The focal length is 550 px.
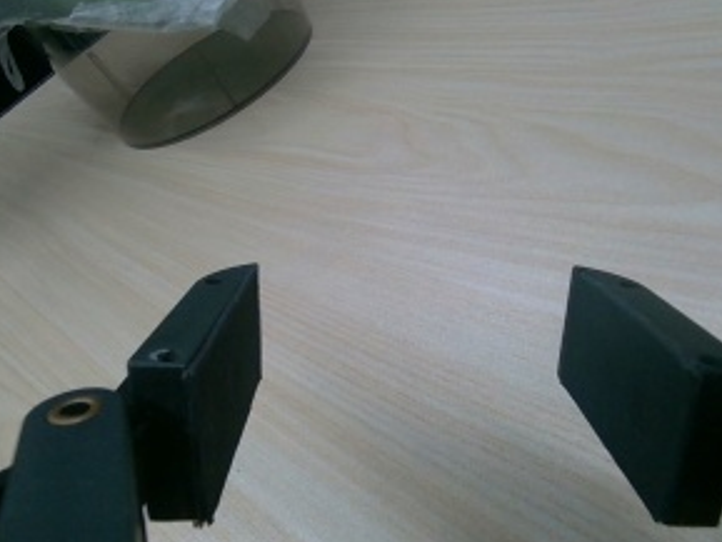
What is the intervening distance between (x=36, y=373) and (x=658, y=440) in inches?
8.82

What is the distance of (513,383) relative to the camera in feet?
0.44

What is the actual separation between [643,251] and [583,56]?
10.0 cm

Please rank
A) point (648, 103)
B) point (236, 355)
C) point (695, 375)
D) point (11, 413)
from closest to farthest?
point (695, 375), point (236, 355), point (648, 103), point (11, 413)

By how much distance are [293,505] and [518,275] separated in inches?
3.39

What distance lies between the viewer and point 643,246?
144 millimetres

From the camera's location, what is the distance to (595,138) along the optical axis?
0.18 metres

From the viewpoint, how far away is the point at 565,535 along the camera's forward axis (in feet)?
0.36

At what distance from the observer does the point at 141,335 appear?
205 mm

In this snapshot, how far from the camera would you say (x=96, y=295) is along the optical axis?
0.23 metres

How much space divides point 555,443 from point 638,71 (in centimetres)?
13.8

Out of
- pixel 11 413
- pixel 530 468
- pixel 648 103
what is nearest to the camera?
pixel 530 468

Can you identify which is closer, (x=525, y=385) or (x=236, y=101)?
(x=525, y=385)

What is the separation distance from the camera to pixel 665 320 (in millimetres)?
74

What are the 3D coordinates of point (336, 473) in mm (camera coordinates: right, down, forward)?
(-6, 51, 139)

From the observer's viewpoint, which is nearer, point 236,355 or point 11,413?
point 236,355

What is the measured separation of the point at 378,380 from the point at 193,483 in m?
0.09

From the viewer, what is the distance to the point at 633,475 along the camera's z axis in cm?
7.6

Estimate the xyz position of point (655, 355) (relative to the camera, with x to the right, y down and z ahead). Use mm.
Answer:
(39, 11, 71)

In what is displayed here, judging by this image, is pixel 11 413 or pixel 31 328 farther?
pixel 31 328

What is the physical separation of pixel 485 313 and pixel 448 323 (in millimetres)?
11

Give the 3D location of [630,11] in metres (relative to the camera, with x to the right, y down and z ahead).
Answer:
(0.107, -0.103, 0.212)

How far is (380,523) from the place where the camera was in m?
0.13
